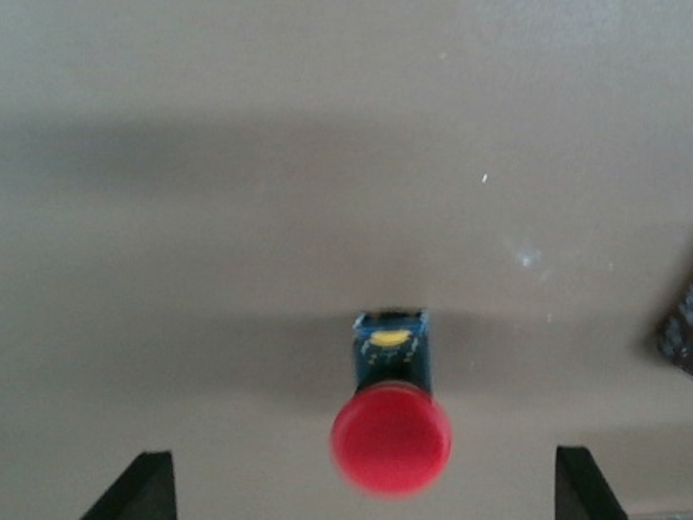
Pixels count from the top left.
(1) I'd like the distance from the camera to the red button at (389, 437). In mm, please. Roughly is fine. Leave out the unit.
Solution: 208
(2) Between the spot at (275, 451) and the spot at (354, 127), which is further from where the shot was taken?
Solution: spot at (275, 451)
(3) How far away from the viewer does the spot at (276, 103) sit in mm? Roughly is fine. Leave out the unit.
Solution: 251
(4) What distance is the spot at (311, 452) from the camera at in mm? Roughly is fine. Leave out the unit.
Solution: 297
(5) Quick check: how far is the spot at (549, 143) from the red button at (389, 437) in mm? Roughly is fine. Leave out the unit.
Solution: 128
